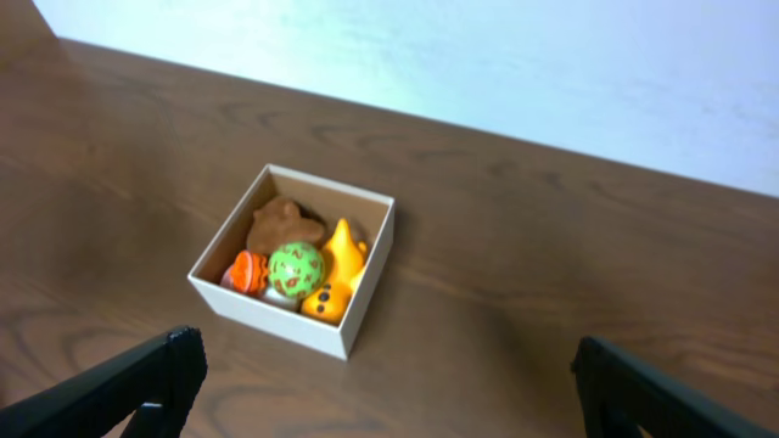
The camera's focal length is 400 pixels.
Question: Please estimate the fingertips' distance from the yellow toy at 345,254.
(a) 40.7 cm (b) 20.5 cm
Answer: a

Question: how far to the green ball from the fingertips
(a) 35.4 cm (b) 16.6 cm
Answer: a

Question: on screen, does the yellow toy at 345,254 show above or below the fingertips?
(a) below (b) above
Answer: b

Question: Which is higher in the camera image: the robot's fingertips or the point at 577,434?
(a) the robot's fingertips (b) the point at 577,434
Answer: a

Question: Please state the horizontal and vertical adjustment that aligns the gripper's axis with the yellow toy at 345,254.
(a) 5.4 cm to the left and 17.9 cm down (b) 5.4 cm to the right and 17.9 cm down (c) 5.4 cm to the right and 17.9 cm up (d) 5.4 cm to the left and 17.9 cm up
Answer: a

